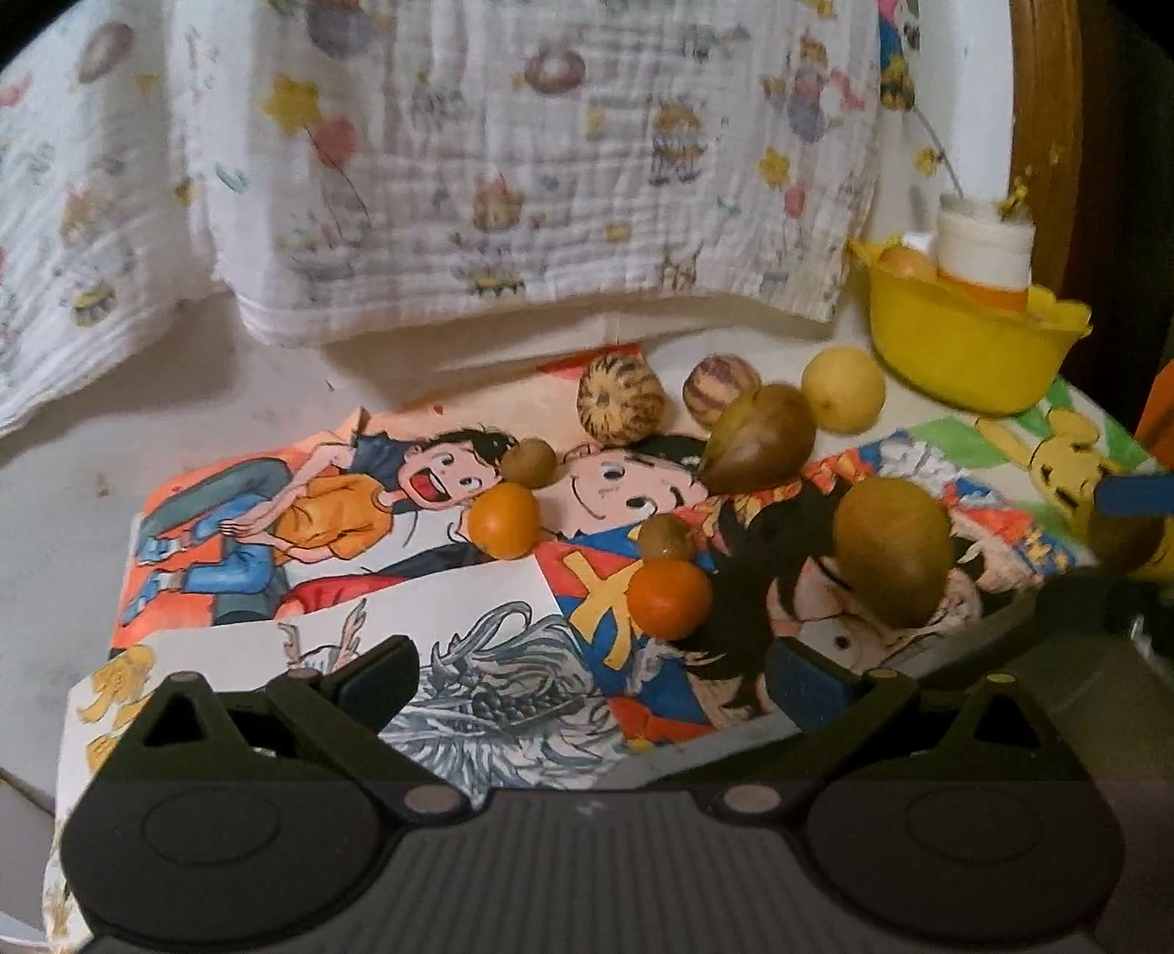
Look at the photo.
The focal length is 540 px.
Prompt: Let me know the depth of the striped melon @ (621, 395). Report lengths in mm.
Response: 294

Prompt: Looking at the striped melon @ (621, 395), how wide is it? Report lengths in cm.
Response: 4.9

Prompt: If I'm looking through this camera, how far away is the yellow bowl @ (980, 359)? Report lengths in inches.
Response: 11.8

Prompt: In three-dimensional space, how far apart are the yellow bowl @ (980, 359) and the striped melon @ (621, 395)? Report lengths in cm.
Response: 26.0

